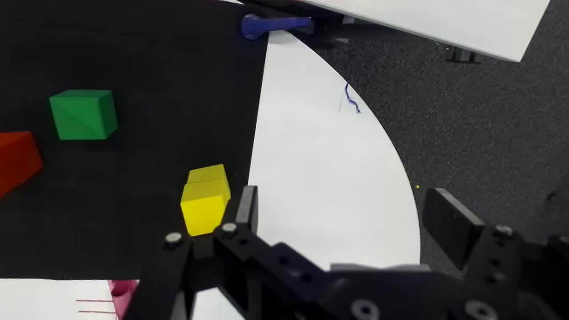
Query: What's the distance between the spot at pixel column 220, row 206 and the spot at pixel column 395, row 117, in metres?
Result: Somewhere around 1.166 m.
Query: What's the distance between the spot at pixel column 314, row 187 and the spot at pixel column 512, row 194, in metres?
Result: Somewhere around 1.611 m.
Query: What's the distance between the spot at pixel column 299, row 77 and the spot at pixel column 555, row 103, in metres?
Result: Somewhere around 1.612 m.
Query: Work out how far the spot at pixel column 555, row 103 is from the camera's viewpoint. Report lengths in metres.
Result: The camera is 1.490 m from the spot at pixel column 555, row 103.
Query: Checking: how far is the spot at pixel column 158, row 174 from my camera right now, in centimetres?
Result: Maybe 46.0 cm.
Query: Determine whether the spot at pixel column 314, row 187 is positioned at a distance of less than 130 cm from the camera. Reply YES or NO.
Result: YES
